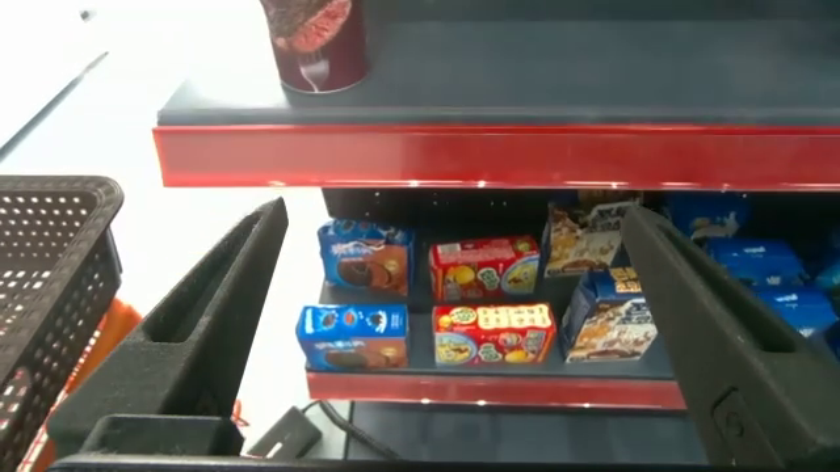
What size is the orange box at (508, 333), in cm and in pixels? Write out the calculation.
Actual size ≈ 15.3 cm
Edges: (435, 336), (555, 332)
Size in the image = √((555 - 435)² + (336 - 332)²) = 120 px
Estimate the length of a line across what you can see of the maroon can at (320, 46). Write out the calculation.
Actual size ≈ 6.0 cm
Edges: (273, 46), (364, 46)
Size in the image = 364 - 273 = 91 px
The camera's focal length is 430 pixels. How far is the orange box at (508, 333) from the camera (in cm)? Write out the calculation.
Depth = focal length × actual size / size in the image = 430 × 15.3 / 120 = 54.8 cm
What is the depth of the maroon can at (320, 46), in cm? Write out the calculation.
Depth = focal length × actual size / size in the image = 430 × 6.0 / 91 = 28.4 cm
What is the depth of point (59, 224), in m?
0.354
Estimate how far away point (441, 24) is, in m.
0.369
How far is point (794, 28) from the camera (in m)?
0.350
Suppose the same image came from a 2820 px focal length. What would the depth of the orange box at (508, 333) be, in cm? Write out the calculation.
Depth = focal length × actual size / size in the image = 2820 × 15.3 / 120 = 359.6 cm
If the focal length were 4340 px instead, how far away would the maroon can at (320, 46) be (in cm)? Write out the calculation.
Depth = focal length × actual size / size in the image = 4340 × 6.0 / 91 = 286.2 cm
